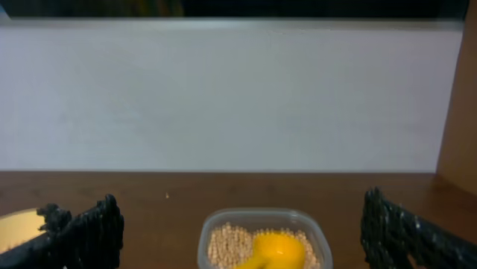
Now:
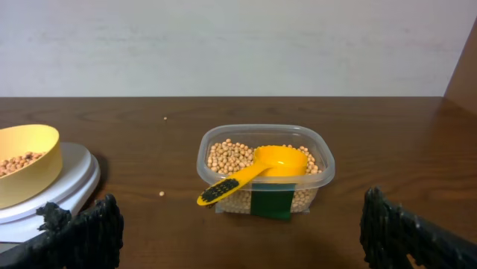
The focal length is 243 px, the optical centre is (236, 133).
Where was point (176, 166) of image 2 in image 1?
[176, 251]
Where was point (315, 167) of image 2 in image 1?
[313, 258]
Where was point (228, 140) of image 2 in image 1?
[228, 226]
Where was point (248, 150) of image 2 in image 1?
[247, 237]
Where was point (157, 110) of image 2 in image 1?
[160, 187]
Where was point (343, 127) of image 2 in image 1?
[340, 206]
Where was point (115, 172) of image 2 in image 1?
hidden
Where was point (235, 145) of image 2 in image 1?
[235, 232]
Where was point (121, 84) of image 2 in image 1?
[127, 160]
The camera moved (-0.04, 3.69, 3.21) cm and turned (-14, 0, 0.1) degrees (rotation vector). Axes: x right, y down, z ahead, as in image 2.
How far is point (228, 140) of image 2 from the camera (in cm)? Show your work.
Match in image 1: (228, 226)
Lens distortion: small
Without the rotation = (228, 226) rotated by (14, 0, -0.1) degrees = (229, 163)
Shift in y = 163 - 140 = 23 px
Pixels from centre = 163 - 133 = 30 px
Depth = (focal length × move down - pixels from centre × move ahead) / shift = (243 × 3.69 - 30 × 3.21) / 23 = (896.67 - 96.3) / 23 = 800.37 / 23 = 34.8 cm
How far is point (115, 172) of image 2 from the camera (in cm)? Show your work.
Match in image 1: hidden, so can't triangulate
Depth ≈ 37.2 cm
